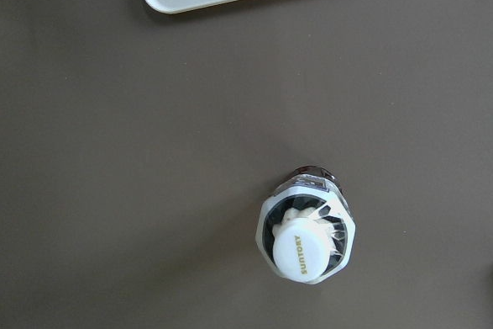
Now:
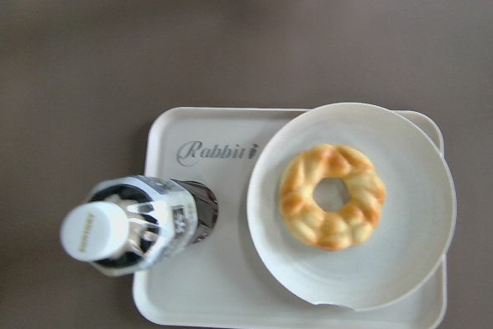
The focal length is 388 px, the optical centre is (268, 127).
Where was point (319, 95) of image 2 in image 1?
out of view
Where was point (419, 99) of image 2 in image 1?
out of view
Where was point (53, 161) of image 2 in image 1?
out of view
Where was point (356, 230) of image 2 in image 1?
out of view
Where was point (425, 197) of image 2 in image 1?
out of view
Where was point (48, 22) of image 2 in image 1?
out of view
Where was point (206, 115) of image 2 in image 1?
out of view
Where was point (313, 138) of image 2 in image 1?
out of view
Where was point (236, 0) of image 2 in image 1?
out of view
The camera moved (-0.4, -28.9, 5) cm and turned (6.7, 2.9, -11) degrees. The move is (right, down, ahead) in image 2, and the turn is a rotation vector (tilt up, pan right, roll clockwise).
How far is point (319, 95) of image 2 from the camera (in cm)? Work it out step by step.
Match in image 1: out of view, so can't triangulate
Depth ≈ 42.6 cm
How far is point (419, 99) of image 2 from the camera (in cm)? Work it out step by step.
Match in image 1: out of view, so can't triangulate
Depth ≈ 41.8 cm
